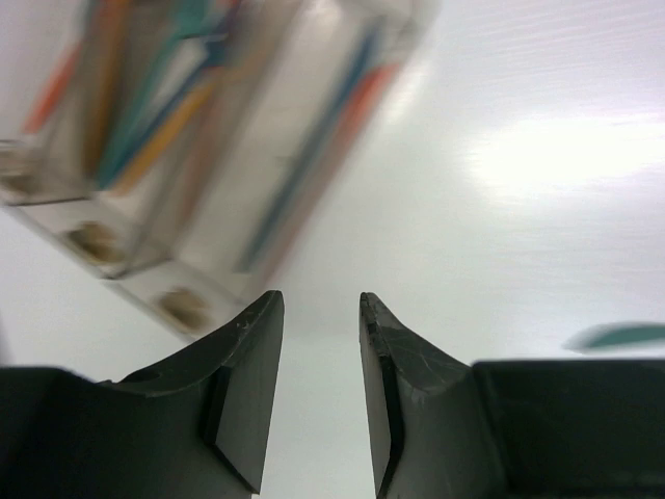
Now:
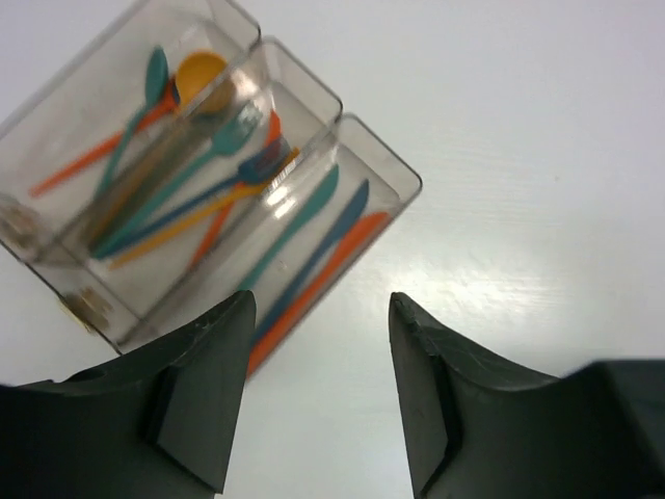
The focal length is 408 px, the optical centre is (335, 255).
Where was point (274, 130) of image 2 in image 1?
out of view
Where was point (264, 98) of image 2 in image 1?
out of view
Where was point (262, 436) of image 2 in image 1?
[307, 351]
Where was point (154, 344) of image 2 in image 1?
on the gripper
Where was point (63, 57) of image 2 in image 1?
out of view
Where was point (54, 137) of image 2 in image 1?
[25, 63]
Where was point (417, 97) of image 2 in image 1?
out of view
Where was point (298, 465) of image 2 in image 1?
[350, 379]
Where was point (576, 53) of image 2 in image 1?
out of view
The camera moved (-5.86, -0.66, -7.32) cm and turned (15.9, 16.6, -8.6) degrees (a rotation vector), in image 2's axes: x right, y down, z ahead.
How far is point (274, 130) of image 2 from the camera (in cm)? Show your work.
Same point in image 1: out of view, so can't triangulate
Depth by eye ≈ 33.8 cm
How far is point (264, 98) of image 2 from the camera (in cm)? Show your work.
Same point in image 1: out of view, so can't triangulate
Depth by eye ≈ 33.9 cm
